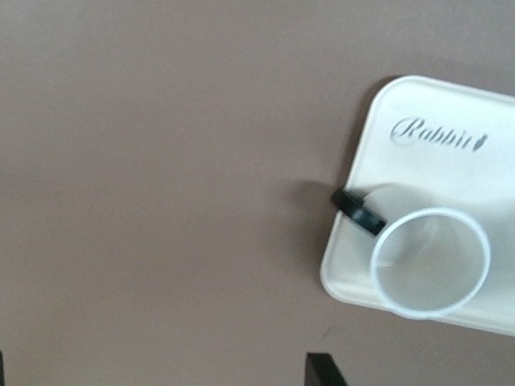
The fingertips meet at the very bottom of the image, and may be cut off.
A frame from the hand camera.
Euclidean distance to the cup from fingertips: 395 mm
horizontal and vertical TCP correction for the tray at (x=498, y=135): 295 mm right; 83 mm up
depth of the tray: 463 mm
